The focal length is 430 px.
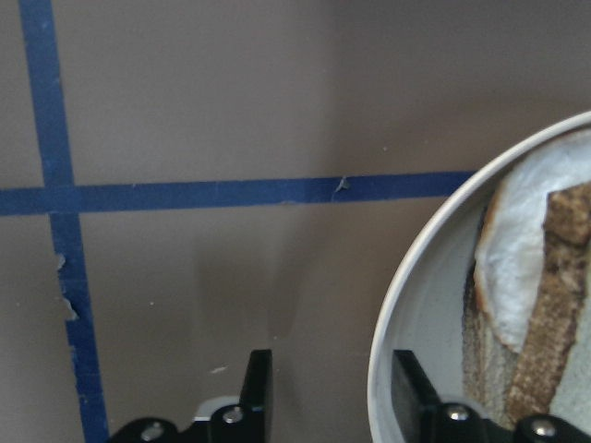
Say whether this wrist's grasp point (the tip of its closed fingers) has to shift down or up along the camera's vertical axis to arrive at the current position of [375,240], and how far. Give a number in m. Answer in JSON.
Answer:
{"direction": "up", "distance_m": 0.051}

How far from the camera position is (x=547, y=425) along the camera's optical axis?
0.103 m

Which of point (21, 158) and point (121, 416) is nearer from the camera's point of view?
point (21, 158)

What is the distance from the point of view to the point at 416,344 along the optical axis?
176 mm

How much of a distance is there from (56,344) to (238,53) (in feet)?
0.430

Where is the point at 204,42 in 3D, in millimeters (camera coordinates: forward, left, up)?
(146, 33, 61)

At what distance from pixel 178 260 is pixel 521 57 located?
0.498ft

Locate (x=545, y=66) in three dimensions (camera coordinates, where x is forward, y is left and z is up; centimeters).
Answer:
(16.4, -9.5, 5.9)

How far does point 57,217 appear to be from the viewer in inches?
6.07

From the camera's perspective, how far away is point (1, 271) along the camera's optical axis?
0.513 feet

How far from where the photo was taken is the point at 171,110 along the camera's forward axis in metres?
0.150

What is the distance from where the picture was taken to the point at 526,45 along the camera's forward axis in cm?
16.1

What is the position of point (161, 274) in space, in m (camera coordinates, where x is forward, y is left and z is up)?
(0.165, 0.053, -0.021)

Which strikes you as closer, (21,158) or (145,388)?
(21,158)

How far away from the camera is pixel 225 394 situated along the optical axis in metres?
0.182

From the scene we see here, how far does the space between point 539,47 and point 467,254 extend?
3.28 inches

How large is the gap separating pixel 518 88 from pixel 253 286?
0.423ft

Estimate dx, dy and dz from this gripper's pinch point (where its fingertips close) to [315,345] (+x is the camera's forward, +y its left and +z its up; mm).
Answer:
(21, 5, 5)

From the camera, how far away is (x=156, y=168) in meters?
0.155

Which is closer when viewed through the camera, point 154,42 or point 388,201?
point 154,42

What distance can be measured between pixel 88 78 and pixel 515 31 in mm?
155

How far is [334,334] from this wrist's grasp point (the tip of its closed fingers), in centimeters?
2.4

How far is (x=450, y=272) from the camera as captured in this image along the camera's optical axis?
0.168 metres

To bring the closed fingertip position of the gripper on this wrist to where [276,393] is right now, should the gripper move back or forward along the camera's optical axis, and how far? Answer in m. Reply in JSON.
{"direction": "forward", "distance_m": 0.025}
